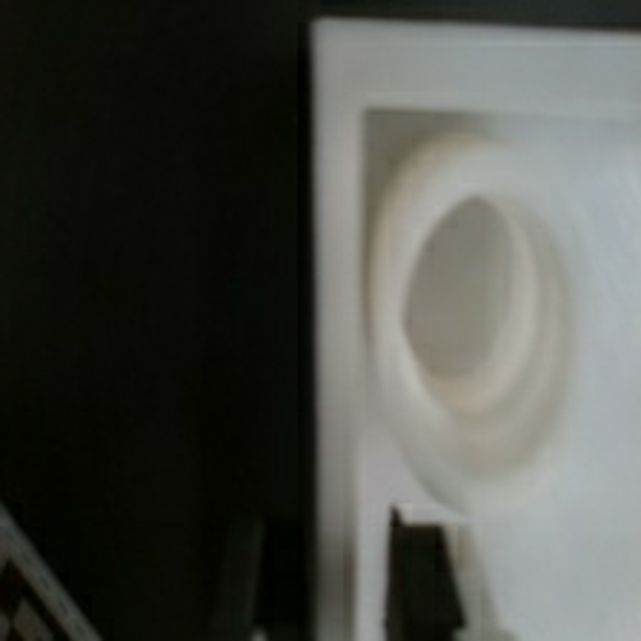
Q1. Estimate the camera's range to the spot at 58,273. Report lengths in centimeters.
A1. 9.0 centimeters

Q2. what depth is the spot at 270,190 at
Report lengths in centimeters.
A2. 9.5 centimeters

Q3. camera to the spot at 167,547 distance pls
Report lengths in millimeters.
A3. 102 millimeters

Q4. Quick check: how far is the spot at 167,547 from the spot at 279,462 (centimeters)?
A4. 2.7 centimeters

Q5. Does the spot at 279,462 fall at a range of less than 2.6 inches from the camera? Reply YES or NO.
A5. NO

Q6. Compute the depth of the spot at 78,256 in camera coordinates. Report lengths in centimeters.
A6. 9.1 centimeters

